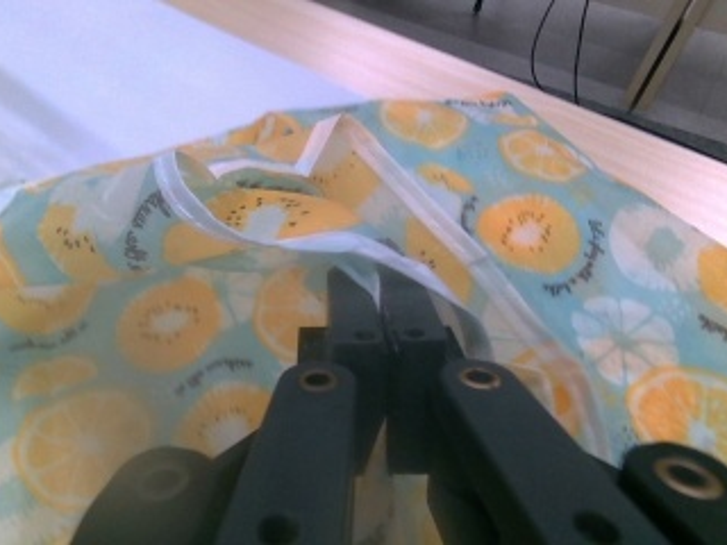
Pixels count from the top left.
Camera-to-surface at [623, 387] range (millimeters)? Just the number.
203
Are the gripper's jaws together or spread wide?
The jaws are close together, at the edge of the patterned material.
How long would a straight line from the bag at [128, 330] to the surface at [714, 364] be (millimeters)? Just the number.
231
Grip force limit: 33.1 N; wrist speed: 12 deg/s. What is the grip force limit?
33.1 N
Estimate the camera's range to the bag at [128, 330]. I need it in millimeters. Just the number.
181
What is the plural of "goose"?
Geese
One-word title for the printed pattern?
Fruit
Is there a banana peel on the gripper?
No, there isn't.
